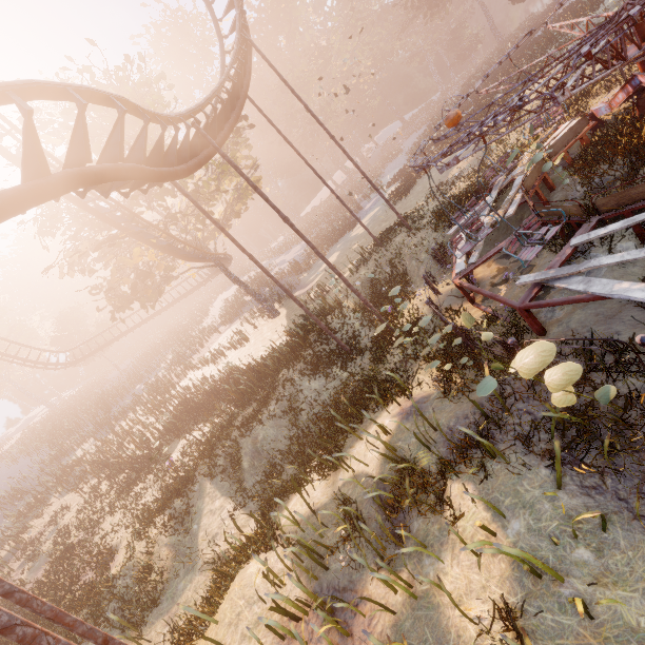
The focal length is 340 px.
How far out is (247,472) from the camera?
12.5 metres

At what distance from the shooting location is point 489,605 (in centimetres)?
474

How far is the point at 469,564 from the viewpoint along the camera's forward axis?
207 inches

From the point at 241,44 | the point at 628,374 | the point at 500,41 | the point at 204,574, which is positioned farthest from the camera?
the point at 500,41

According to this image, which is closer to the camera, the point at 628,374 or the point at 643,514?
the point at 643,514

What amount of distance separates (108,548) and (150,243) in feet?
49.6

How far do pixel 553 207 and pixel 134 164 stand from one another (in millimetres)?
9910

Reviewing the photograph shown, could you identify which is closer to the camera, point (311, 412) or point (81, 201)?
point (311, 412)

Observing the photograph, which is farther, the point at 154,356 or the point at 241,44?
the point at 154,356

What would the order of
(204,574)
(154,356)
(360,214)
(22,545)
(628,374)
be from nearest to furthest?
(628,374) → (204,574) → (22,545) → (360,214) → (154,356)

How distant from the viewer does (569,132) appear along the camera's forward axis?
10870 millimetres

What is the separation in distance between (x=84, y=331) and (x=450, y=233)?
2247 inches

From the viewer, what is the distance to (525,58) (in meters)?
28.5

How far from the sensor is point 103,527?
15844 mm

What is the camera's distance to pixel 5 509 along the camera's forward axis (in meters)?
25.0

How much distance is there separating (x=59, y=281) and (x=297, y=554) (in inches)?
3323

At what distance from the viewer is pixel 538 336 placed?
7.45 m

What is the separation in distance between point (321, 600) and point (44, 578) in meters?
16.0

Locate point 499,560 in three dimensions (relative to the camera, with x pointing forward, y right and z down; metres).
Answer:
(5.04, 2.61, 3.53)

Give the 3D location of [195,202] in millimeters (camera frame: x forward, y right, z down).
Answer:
(11736, -4453, -4182)

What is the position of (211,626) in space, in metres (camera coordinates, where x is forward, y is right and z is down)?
(8.07, -2.67, 7.29)

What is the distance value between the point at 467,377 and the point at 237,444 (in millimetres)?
8941

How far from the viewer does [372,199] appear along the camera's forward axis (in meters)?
38.5
